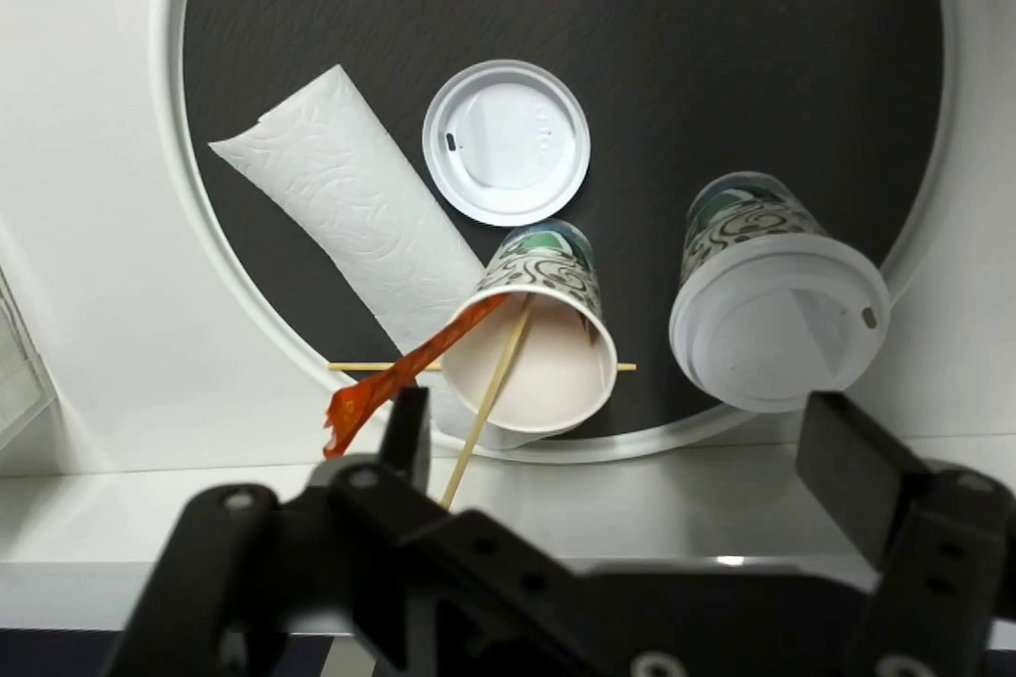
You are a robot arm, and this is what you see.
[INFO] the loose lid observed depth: 38.8 cm
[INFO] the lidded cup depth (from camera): 28.1 cm
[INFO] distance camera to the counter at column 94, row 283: 50.6 cm
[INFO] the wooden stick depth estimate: 35.9 cm
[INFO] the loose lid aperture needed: 9.2 cm
